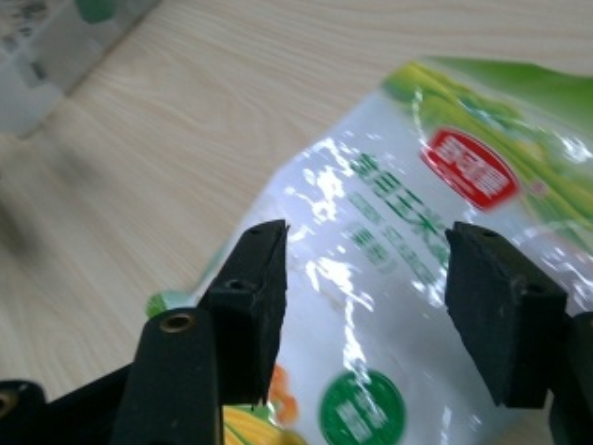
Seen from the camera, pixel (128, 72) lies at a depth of 360 mm.
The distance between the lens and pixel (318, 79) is 259 mm.
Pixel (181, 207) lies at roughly 258 mm from the camera.
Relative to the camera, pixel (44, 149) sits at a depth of 357 mm.
